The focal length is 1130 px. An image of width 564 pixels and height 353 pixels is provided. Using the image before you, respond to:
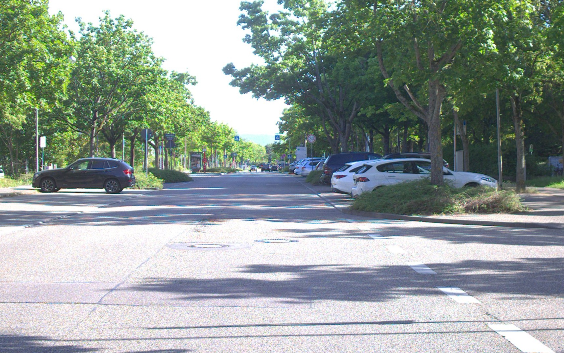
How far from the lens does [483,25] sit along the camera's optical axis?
27.6 meters

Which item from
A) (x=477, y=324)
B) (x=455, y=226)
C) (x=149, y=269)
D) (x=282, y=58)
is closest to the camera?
(x=477, y=324)

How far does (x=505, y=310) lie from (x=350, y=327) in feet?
6.56

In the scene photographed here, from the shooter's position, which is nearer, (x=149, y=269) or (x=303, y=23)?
(x=149, y=269)

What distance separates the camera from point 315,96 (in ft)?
238

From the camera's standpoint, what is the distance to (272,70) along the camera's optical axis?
211ft

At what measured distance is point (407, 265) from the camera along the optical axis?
627 inches

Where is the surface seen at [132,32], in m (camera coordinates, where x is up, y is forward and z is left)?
(9.74, 77.23, 10.15)

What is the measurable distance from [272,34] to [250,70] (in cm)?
334

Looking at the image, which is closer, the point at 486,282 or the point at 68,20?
the point at 486,282

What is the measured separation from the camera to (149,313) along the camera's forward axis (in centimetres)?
1107

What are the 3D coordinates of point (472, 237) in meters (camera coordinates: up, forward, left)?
(-1.17, 22.15, -3.71)

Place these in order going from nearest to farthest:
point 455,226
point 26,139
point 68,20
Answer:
point 455,226 → point 68,20 → point 26,139

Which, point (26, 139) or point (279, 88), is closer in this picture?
point (279, 88)

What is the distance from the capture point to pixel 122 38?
7648cm

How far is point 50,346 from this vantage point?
9.10 metres

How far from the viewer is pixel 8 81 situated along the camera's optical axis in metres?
47.6

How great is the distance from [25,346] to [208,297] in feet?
11.4

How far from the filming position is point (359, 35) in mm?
31892

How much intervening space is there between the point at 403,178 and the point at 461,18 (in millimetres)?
6447

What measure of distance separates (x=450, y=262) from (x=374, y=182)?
16.8 meters

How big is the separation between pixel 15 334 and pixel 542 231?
16.7 m

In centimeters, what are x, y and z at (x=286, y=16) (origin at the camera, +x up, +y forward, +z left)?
(943, 6750, -27)
